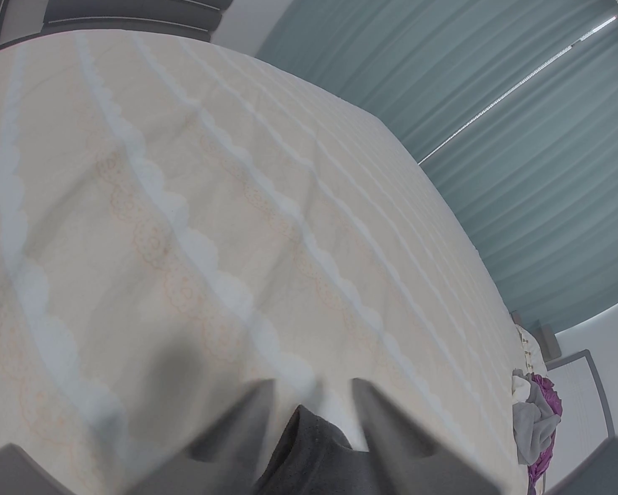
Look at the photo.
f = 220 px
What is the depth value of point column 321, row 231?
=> About 180 mm
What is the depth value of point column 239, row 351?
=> About 92 mm
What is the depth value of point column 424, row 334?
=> About 202 mm
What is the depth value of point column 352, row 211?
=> About 235 mm
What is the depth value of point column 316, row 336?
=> About 124 mm
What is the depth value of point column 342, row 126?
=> About 431 mm
